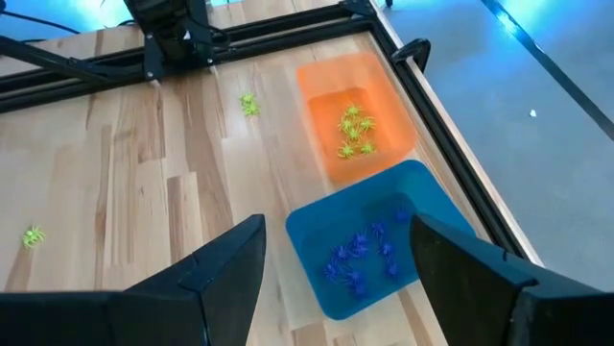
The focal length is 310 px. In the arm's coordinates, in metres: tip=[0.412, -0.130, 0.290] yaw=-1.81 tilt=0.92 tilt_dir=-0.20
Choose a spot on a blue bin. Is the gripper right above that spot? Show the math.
Blue bin: pixel (401, 191)
Where the gripper would land: (336, 319)
Gap right in the picture ≈ 0.097 m
Gap up in the picture ≈ 0.166 m
Picture right, in the arm's axes = (cos(yaw), sin(yaw)) = (cos(-1.81), sin(-1.81)) = (-0.237, -0.972)
Picture up, in the arm's axes = (-sin(yaw), cos(yaw)) = (0.972, -0.237)
Move = gap right * picture right + gap up * picture up = 0.097 * (-0.237, -0.972) + 0.166 * (0.972, -0.237) = (0.138, -0.134) m
Target = tip + move = (0.412, -0.130) + (0.138, -0.134) = (0.550, -0.264) m
Length of the move = sqrt(0.138^2 + (-0.134)^2) = 0.192 m
Lined up (within 0.02 m)? 0.192 >= 0.02, so no
